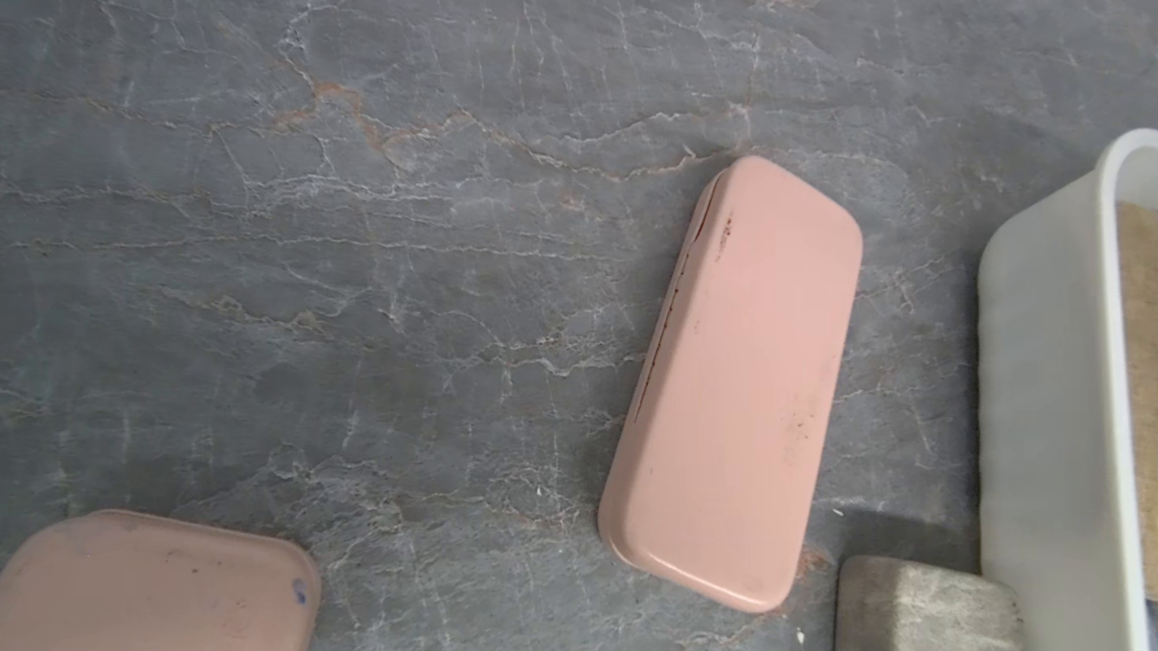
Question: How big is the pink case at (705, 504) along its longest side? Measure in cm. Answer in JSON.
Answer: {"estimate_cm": 16.0}

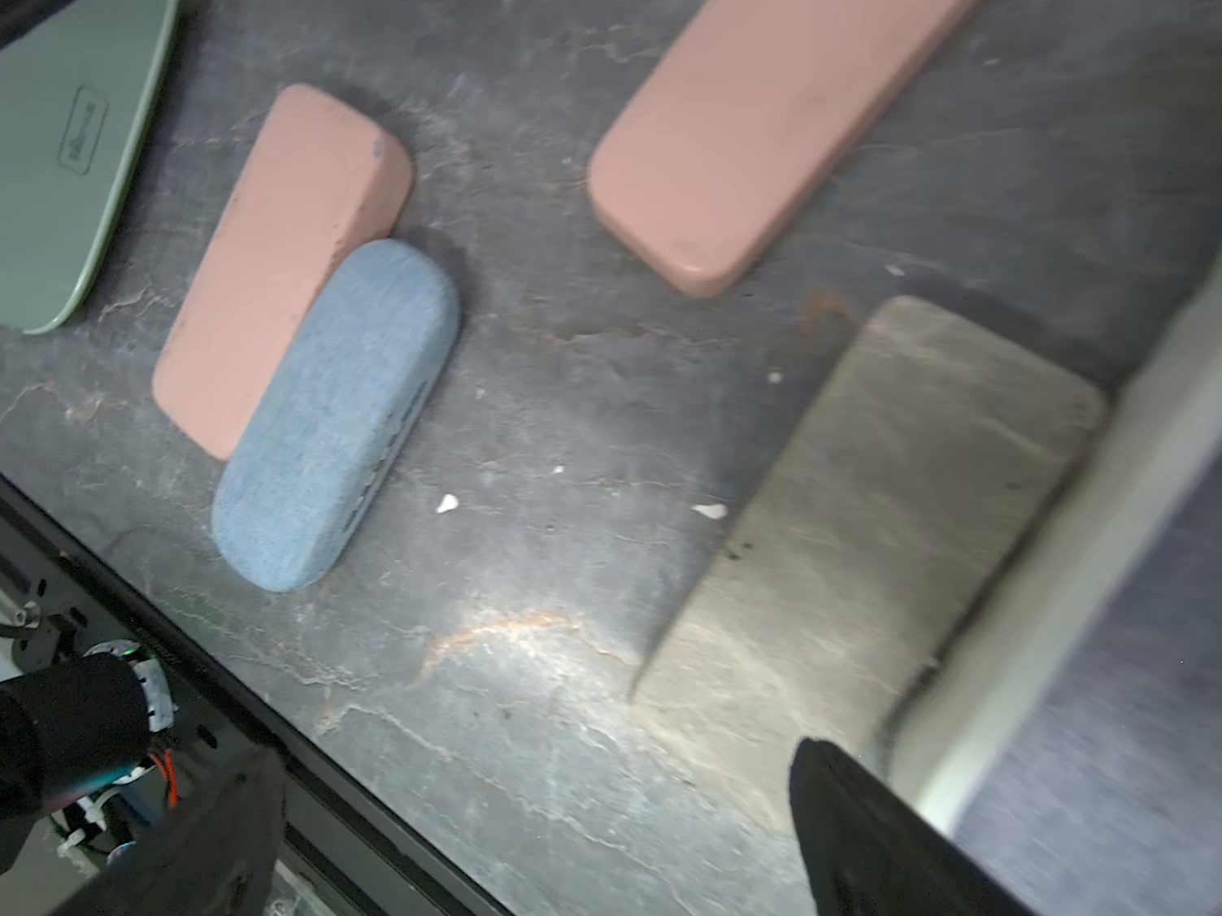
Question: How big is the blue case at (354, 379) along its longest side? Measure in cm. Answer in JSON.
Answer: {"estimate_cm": 15.7}

